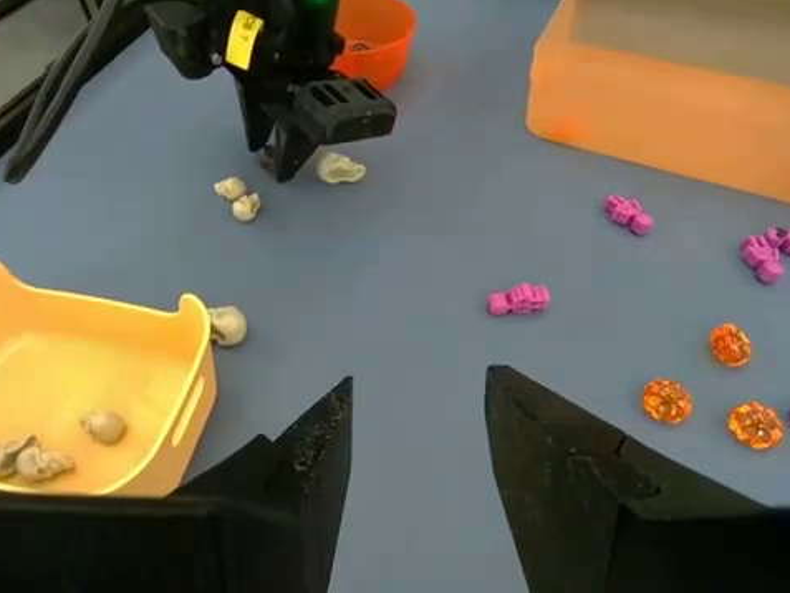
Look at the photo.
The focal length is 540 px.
Q: From the camera's view, to reach the yellow tray at <38, 355>, which way must the translucent orange pumpkin bead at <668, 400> travel horizontally? Answer in JSON.
A: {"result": "left"}
Q: Hey, can you tell me if the translucent orange pumpkin bead is narrower than 2.3 inches? Answer in JSON.
A: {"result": true}
